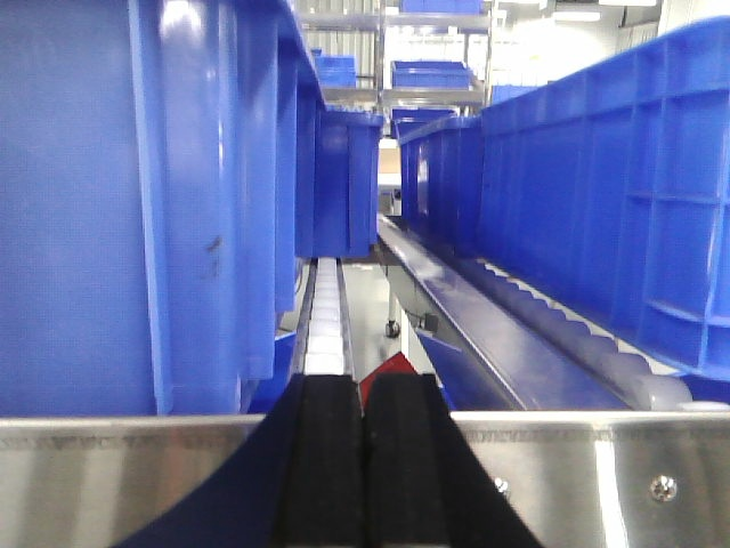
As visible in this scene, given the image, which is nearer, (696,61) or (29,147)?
(29,147)

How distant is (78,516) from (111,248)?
9.1 centimetres

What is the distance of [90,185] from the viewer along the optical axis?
194 mm

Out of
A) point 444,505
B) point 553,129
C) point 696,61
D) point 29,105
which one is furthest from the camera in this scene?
point 553,129

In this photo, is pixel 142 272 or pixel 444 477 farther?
pixel 142 272

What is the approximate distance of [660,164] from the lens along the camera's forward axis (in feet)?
0.971

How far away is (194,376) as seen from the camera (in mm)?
220

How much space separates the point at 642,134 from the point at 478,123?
1.082 ft

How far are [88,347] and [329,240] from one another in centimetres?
47.8

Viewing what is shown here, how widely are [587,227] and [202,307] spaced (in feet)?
0.922

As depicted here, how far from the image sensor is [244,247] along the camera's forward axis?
9.44 inches

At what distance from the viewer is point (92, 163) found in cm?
19.3

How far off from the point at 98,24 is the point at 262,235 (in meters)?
0.106

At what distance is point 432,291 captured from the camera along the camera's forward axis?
50.2 centimetres

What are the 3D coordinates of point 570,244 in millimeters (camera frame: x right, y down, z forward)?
(161, -3, 418)

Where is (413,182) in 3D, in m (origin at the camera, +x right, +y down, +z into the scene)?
(0.094, -0.105, 0.880)

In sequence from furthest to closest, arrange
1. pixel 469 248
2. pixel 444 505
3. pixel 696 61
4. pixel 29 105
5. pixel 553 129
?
pixel 469 248 > pixel 553 129 > pixel 696 61 > pixel 29 105 > pixel 444 505

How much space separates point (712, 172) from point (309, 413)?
249 mm

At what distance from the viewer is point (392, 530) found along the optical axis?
0.068 m

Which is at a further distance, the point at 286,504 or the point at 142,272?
the point at 142,272

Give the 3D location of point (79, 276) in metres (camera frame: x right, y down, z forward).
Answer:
(-0.097, 0.010, 0.200)

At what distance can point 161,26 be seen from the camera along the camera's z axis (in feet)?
0.638

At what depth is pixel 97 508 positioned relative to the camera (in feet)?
0.633
